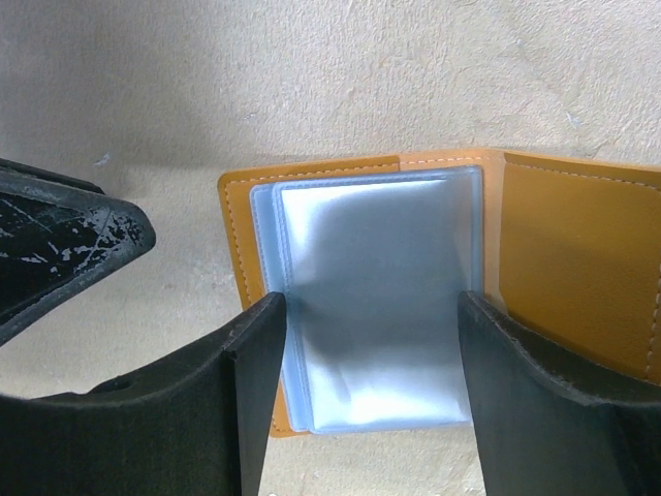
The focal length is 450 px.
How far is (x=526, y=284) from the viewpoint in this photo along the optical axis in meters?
0.117

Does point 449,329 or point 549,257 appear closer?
point 549,257

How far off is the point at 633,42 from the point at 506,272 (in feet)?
0.248

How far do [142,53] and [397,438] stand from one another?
16.4 centimetres

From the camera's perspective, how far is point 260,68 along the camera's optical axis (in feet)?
0.469

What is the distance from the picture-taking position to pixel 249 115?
0.485 ft

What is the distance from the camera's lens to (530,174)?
0.367ft

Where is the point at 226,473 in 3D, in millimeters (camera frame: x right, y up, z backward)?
(-21, -45, -92)

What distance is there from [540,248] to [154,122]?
127 millimetres

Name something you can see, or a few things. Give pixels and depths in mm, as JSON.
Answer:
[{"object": "card holder", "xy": [591, 259], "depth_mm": 93}]

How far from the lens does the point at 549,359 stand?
0.084m

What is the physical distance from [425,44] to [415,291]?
0.246ft

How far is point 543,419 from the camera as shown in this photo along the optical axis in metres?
0.070

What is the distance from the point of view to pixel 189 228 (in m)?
0.163

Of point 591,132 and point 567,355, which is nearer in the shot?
point 567,355

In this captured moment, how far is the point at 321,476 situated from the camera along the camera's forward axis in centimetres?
18.7

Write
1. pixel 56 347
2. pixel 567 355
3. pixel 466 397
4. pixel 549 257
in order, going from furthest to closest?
pixel 56 347 > pixel 466 397 > pixel 549 257 > pixel 567 355

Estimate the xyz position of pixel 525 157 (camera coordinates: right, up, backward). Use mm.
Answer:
(53, 24, -117)
